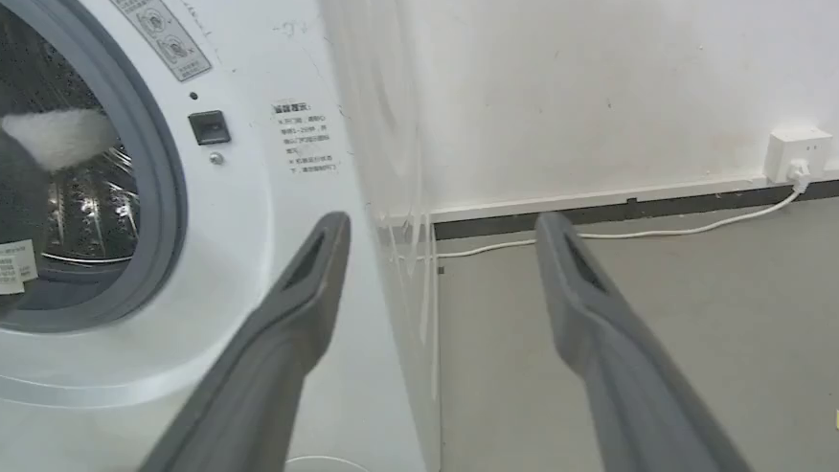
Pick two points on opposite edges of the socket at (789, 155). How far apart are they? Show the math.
Physical span: about 11.9 cm
Opposite edges: (766, 157), (828, 153)
Apparent span = sqrt((828 - 766)^2 + (157 - 153)^2) = 62 px
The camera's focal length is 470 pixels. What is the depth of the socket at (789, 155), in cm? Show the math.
Depth = focal length * physical span / apparent span = 470 * 11.9 / 62 = 90.2 cm
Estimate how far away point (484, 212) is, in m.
0.956
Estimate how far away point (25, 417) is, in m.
0.464
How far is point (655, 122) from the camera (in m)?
0.865
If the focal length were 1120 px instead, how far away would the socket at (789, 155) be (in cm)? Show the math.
Depth = focal length * physical span / apparent span = 1120 * 11.9 / 62 = 215.0 cm
